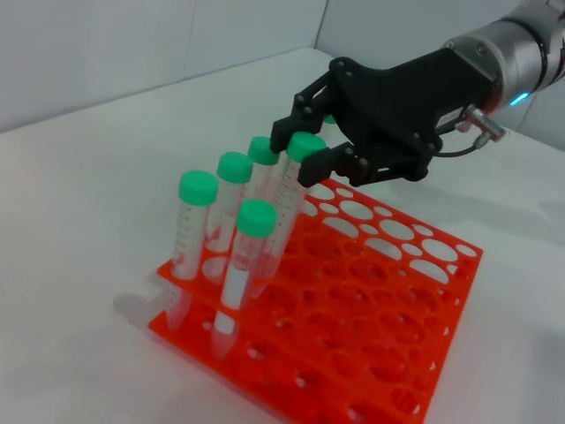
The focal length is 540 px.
Which is the far one, the point at x=470, y=227 or the point at x=399, y=56?
point at x=399, y=56

Would you say the point at x=48, y=85 or the point at x=156, y=336 is farther from the camera?
point at x=48, y=85

whats closer to the camera the test tube seen at x=290, y=199 or the point at x=350, y=263
test tube seen at x=290, y=199

